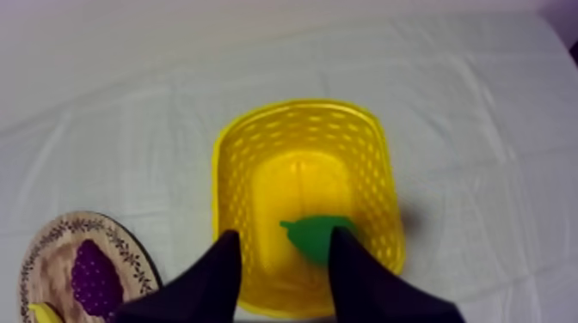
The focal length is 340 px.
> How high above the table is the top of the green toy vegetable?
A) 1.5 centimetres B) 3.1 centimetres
B) 3.1 centimetres
